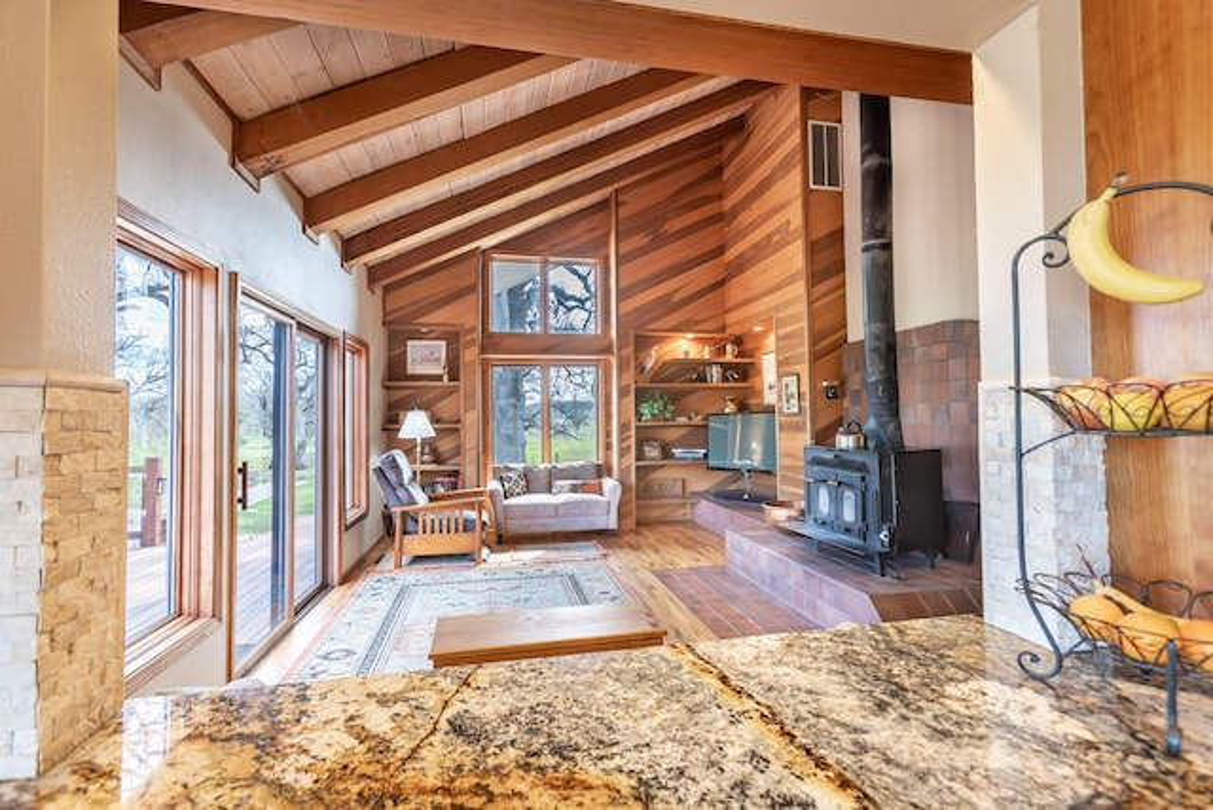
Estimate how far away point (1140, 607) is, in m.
0.947
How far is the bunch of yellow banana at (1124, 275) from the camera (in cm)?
92.6
